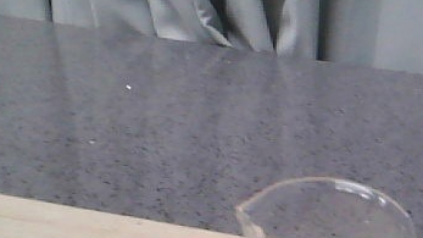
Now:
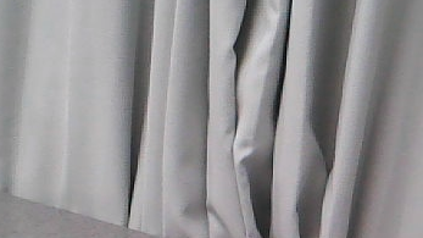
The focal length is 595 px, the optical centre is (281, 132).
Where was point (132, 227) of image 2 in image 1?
[57, 21]
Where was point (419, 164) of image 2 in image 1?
out of view
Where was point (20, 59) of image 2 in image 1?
out of view
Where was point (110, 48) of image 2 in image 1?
out of view
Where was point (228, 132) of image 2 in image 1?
out of view
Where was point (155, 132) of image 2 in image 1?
out of view
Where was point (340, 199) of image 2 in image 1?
out of view
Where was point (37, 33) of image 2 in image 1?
out of view
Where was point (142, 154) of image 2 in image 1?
out of view
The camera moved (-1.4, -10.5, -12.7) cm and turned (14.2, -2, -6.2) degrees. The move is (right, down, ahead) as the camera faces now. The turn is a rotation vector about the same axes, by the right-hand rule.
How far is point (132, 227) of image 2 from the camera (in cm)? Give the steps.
Match in image 1: (57, 21)
Lens distortion: small
With the camera's turn undone = (57, 21) rotated by (-14.2, 2, 6.2) degrees = (90, 148)
Disparity in y = 148 - 227 = -79 px
Pixels from centre = 148 - 132 = 16 px
Depth = (focal length * move down - pixels from centre * move ahead) / disparity = (595 * (-10.5) - 16 * (-12.7)) / (-79) = (-6247.5 - (-203.2)) / (-79) = -6044.3 / (-79) = 76.5 cm
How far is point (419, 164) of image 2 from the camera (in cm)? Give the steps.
Match in image 1: out of view, so can't triangulate
Depth by eye ≈ 66.3 cm
